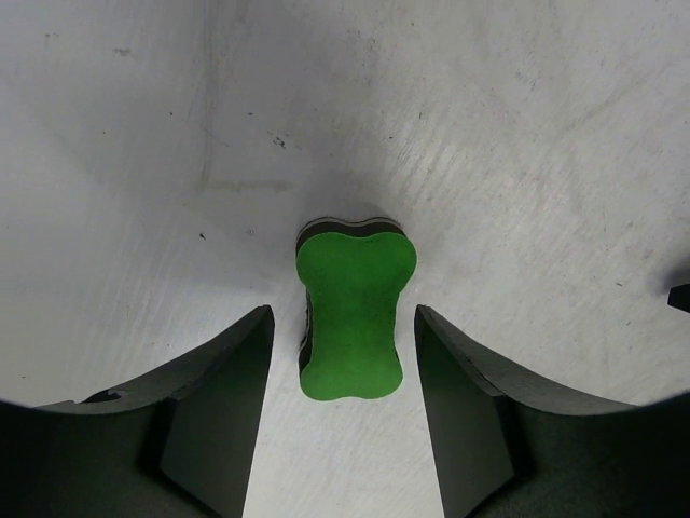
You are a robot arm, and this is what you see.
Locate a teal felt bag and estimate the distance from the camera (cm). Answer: I can't answer that: there isn't a teal felt bag in the photo.
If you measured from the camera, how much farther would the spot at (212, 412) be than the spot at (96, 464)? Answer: 3.4 centimeters
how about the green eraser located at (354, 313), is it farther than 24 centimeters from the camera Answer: No
